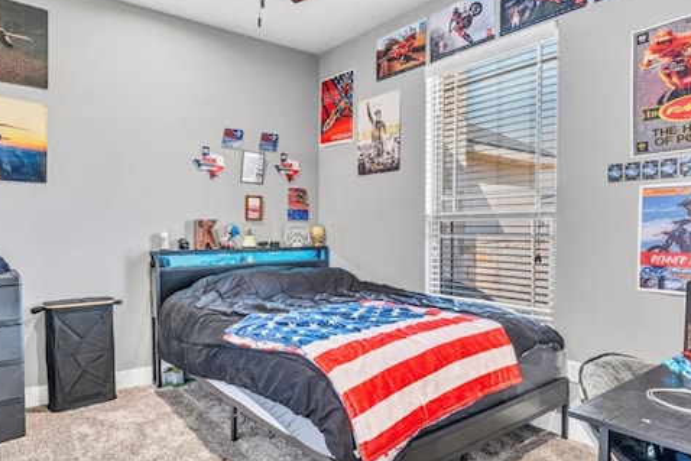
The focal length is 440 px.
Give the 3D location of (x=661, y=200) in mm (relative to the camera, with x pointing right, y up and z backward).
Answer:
(1610, 152, -2464)

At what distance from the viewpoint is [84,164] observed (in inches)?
122

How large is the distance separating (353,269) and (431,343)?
2.22 meters

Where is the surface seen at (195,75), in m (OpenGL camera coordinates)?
(-1.28, 1.31, -3.70)

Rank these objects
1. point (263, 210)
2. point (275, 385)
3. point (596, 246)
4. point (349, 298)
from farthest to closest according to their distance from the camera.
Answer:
point (263, 210) → point (349, 298) → point (596, 246) → point (275, 385)

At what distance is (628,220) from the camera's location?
2580 mm

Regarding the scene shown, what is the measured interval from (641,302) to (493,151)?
51.0 inches

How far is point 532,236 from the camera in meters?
3.03

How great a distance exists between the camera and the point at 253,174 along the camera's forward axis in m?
4.04

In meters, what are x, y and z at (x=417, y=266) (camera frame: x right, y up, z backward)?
(0.56, -0.30, -3.67)

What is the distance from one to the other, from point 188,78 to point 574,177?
2.97 metres

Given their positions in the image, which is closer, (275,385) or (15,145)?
(275,385)

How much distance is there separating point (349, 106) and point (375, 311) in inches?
91.7

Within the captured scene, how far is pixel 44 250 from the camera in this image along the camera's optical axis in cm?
292

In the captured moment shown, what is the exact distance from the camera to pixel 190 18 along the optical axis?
3617 millimetres

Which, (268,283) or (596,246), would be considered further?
(268,283)

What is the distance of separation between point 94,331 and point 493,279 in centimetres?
284

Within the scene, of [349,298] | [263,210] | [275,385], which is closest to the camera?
[275,385]

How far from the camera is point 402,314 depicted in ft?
8.20

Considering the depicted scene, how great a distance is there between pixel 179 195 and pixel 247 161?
72cm

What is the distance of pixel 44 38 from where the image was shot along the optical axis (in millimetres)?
2947

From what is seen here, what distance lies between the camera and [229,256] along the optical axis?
3.71m

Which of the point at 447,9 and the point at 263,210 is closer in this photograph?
the point at 447,9
